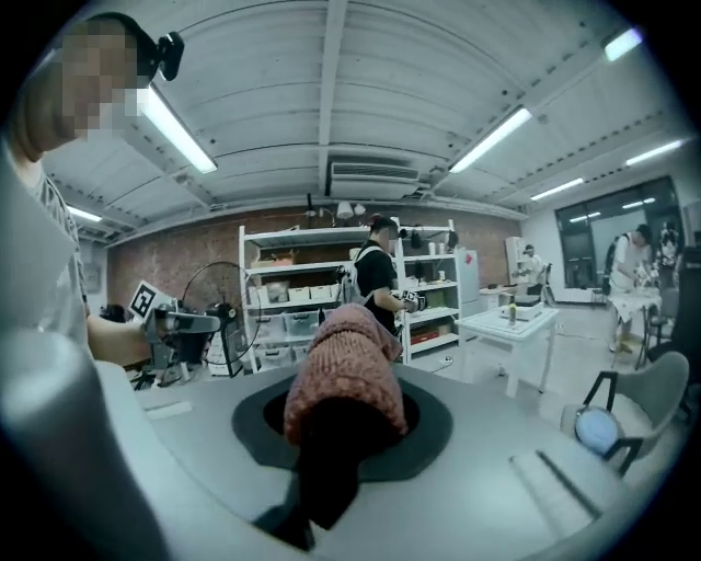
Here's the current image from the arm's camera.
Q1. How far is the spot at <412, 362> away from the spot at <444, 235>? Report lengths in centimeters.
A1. Estimated: 219.6 cm.

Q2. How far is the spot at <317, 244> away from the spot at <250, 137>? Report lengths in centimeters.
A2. Estimated: 173.1 cm.

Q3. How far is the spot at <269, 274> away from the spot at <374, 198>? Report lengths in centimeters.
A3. Estimated: 210.0 cm.

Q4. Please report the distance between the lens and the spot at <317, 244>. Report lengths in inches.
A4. 101.7 in from the camera.

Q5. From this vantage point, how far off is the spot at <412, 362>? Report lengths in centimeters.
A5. Roughly 209.2 cm from the viewpoint.

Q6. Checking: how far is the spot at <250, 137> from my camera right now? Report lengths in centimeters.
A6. I'd say 136.9 cm.

